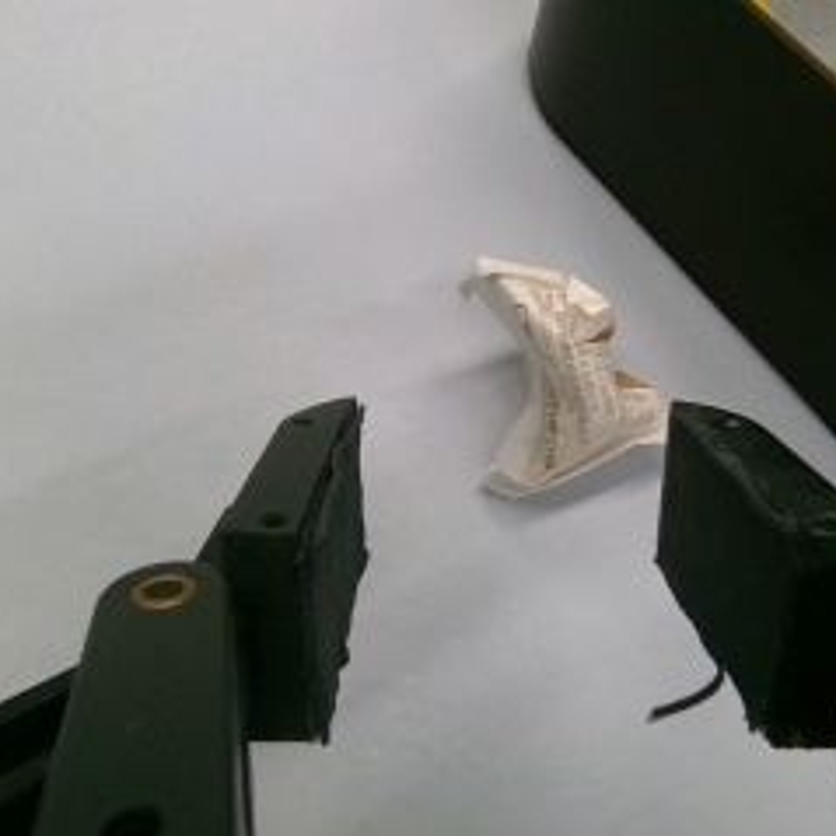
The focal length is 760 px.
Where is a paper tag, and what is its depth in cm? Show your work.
Pixel: (592, 414)
Endpoints: (554, 272), (578, 474)
Size in the image = √((578 − 554)² + (474 − 272)²) = 203 px
Real size ≈ 4.1 cm
Depth = focal length × real size / size in the image = 760 × 4.1 / 203 = 15.3 cm
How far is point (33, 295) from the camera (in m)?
0.169
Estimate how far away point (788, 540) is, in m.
0.070
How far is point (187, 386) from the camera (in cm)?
16.4
